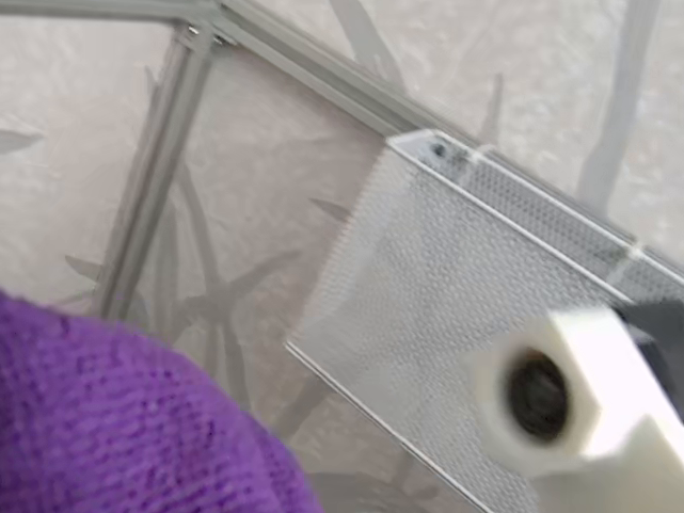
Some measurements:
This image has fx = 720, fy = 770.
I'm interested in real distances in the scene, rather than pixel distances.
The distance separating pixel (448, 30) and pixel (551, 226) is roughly 168 mm.
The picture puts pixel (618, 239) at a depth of 567 mm.
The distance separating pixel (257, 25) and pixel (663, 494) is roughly 568 mm.
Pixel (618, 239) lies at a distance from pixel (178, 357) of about 532 mm.
